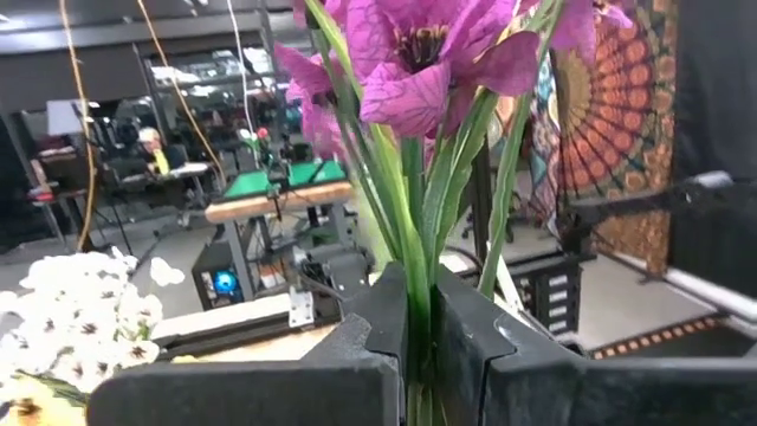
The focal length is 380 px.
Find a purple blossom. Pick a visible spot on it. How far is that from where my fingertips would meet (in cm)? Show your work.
Where the fingertips would meet: pixel (417, 283), depth ≈ 11.0 cm
Purple blossom: pixel (427, 55), depth ≈ 8.6 cm
Ahead = object depth - fingertip depth = 8.6 - 11.0 = -2.4 cm
Right of the fingertips ≈ 0.0 cm
Down from the fingertips ≈ -5.6 cm
Total distance = sqrt(ahead^2 + right^2 + down^2) = sqrt((-2.4)^2 + 0.0^2 + (-5.6)^2) = 6.1 cm
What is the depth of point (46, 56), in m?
3.421
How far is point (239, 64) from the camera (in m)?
3.861
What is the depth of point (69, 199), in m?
3.449
